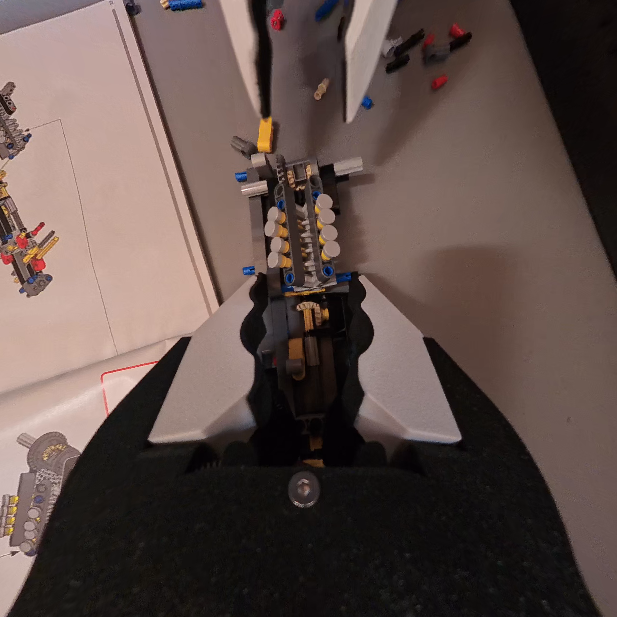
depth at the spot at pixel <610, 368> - 15 cm.
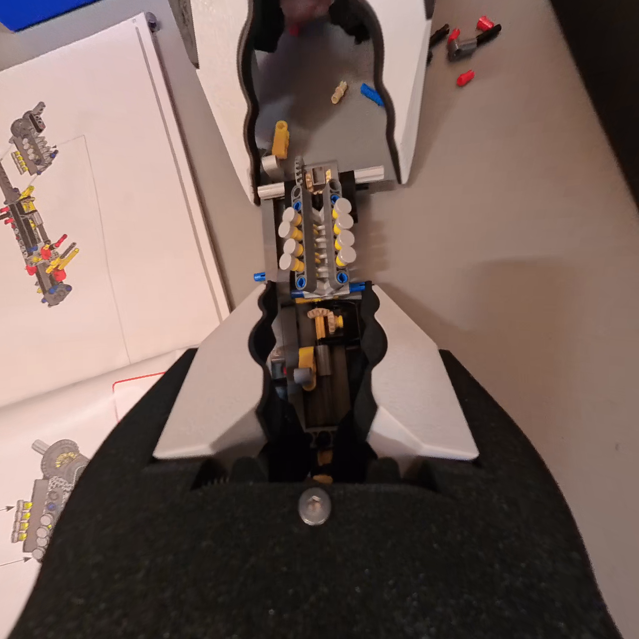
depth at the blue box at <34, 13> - 21 cm.
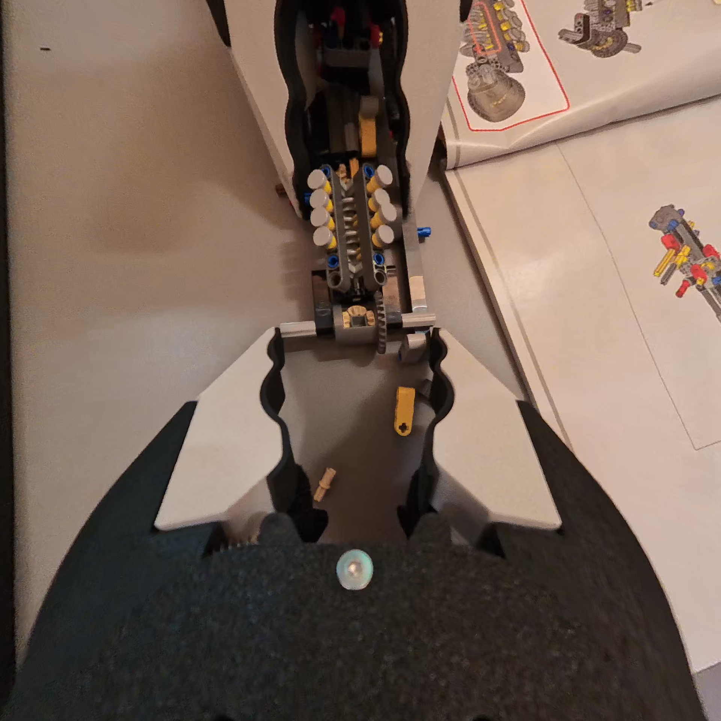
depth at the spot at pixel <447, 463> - 7 cm.
